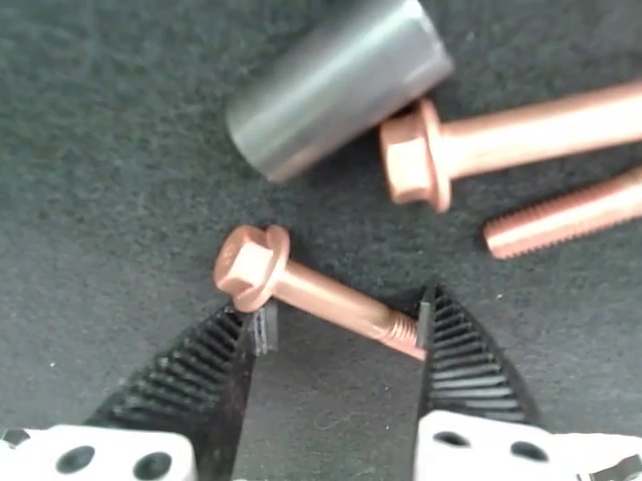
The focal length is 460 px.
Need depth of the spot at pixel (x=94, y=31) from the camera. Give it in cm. 8.9 centimeters
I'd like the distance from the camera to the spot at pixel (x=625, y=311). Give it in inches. 4.8 inches
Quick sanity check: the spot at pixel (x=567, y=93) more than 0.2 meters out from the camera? nope
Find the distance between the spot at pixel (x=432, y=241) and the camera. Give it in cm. 11.4 centimeters
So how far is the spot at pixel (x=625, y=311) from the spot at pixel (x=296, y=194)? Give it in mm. 94 millimeters
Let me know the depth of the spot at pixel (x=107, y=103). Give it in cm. 9.8 centimeters
